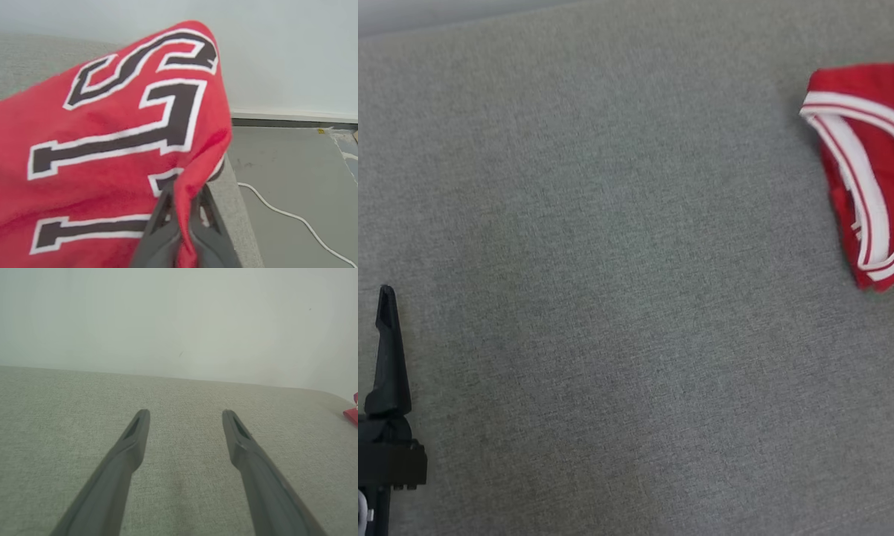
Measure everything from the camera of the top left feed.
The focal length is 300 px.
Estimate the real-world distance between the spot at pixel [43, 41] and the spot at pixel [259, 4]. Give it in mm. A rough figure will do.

~357 millimeters

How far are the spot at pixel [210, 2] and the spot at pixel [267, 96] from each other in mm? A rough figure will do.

~279 millimeters

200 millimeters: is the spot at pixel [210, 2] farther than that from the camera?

yes

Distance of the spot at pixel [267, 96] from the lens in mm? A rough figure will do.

~704 millimeters

